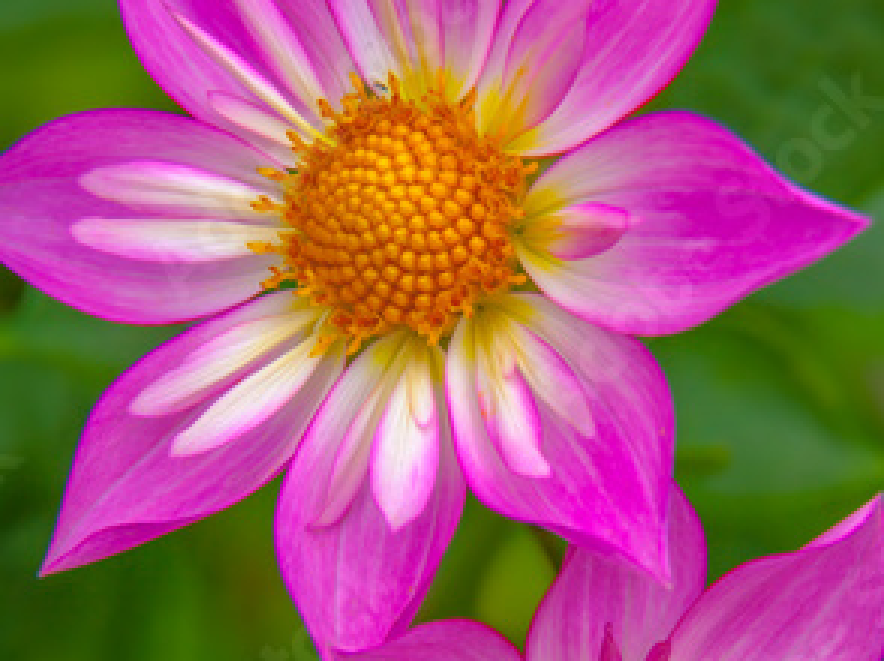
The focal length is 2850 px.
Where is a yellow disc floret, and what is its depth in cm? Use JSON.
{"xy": [398, 214], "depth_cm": 24.4}
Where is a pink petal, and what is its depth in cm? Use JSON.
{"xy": [672, 226], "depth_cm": 23.4}
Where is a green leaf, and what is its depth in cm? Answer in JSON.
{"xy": [846, 19], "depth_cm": 28.0}
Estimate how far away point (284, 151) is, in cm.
25.1
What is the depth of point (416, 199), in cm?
24.5
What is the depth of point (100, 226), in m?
0.241
